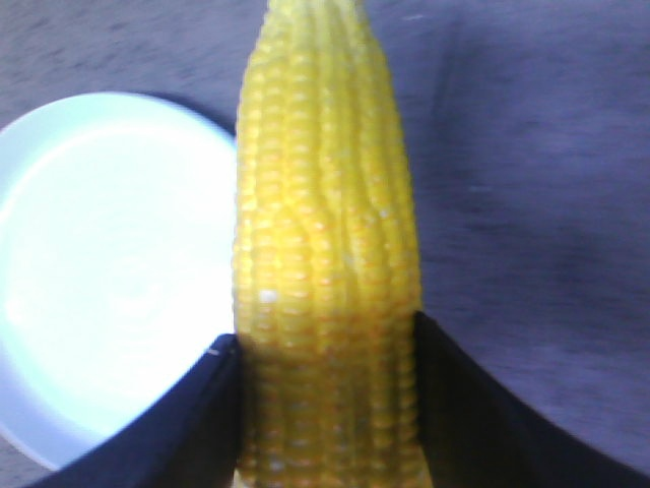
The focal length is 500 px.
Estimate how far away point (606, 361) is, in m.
0.217
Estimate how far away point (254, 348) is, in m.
0.102
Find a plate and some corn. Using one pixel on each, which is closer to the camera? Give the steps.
Plate: pixel (118, 180), depth ≈ 24.7 cm
Corn: pixel (326, 264), depth ≈ 10.1 cm
Compare the depths: 10.1 < 24.7
Answer: corn
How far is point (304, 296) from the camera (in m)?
0.100
